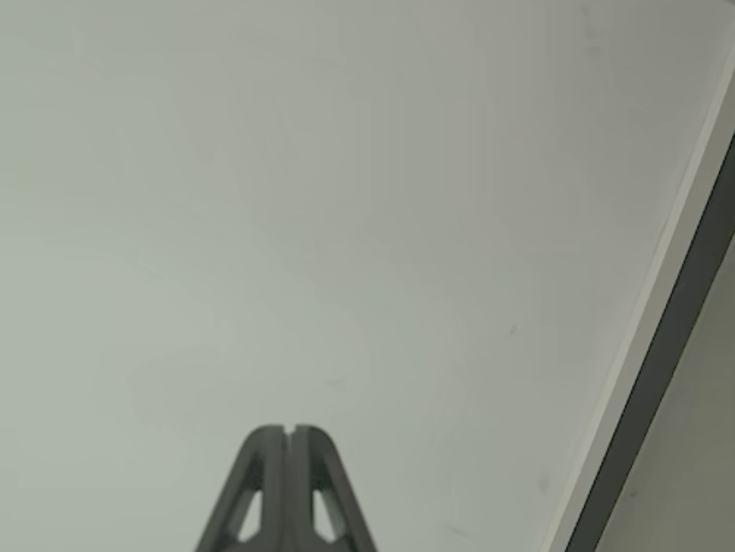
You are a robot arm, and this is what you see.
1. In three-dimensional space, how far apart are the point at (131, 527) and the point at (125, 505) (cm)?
3.4 cm
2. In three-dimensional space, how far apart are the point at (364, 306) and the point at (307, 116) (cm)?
19.1 cm
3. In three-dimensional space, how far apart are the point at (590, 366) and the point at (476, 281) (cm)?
17.3 cm
